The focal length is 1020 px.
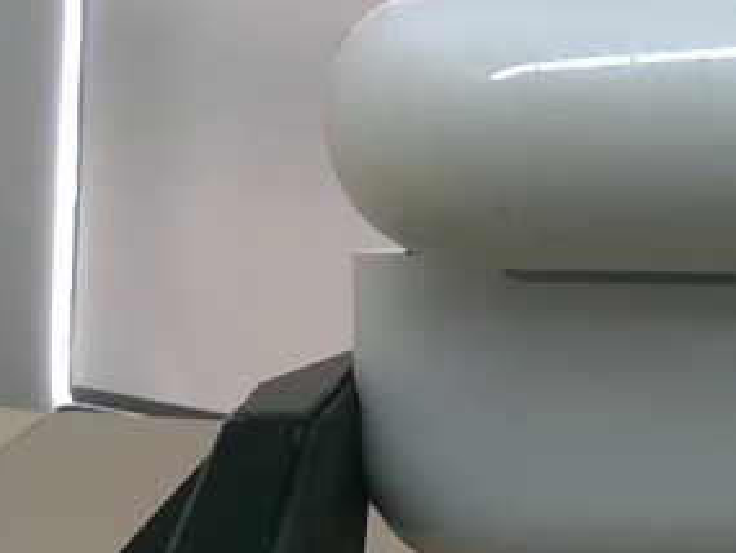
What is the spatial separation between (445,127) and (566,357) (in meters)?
0.024

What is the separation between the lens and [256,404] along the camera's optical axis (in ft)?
0.285

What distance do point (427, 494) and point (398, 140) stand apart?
1.28 inches

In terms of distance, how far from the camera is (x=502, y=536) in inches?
3.51

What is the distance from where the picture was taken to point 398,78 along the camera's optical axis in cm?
7.6

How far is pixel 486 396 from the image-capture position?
88 millimetres

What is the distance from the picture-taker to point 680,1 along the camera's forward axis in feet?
0.249

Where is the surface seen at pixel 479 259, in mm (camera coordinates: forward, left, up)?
(82, -9, 1)

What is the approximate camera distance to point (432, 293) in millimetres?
88

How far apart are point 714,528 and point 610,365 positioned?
0.056 ft

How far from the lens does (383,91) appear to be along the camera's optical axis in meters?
0.076

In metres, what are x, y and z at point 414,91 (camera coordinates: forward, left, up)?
(0.075, -0.004, 0.013)

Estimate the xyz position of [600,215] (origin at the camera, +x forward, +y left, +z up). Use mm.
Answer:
(75, -17, 5)

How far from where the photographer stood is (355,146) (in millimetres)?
78

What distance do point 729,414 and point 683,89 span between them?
30 millimetres

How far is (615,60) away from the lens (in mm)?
73
